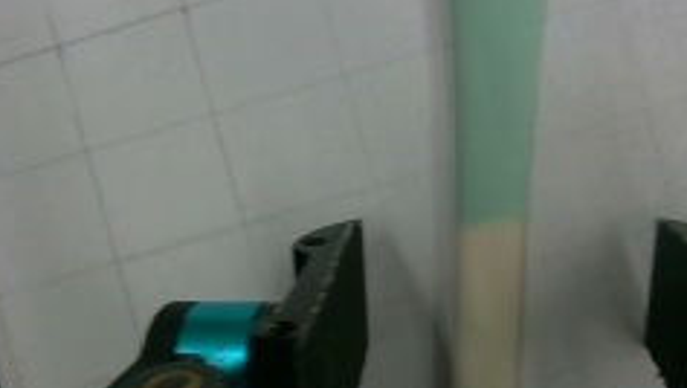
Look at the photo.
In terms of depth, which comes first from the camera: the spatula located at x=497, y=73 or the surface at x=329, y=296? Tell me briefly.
The surface at x=329, y=296, I think.
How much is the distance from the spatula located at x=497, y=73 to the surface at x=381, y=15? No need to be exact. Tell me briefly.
Somewhere around 0.02 meters.
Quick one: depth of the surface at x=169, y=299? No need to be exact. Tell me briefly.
Estimated at 0.11 meters.
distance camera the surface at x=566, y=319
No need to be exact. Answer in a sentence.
The depth is 0.10 meters.
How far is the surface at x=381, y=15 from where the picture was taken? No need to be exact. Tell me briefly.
Estimated at 0.11 meters.
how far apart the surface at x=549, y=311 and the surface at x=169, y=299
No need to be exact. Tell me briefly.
Close to 0.07 meters.
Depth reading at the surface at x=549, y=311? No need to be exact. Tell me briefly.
Approximately 0.10 meters.
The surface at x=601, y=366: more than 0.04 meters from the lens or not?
yes
